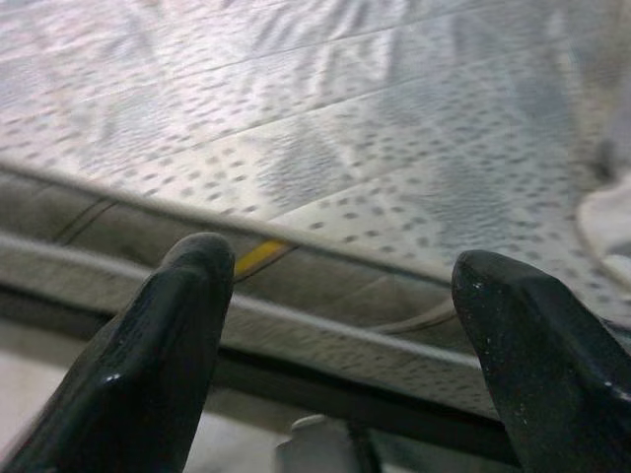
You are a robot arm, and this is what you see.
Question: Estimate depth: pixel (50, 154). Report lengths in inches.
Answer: 12.9 inches.

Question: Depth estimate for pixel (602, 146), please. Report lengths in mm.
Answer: 375 millimetres.

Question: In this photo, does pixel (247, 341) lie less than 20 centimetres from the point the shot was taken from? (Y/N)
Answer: N.

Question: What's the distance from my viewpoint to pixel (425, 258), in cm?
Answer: 28.7 centimetres.

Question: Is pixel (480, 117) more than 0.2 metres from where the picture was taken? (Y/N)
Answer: Y.

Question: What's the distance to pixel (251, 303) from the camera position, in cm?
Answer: 32.4 centimetres.

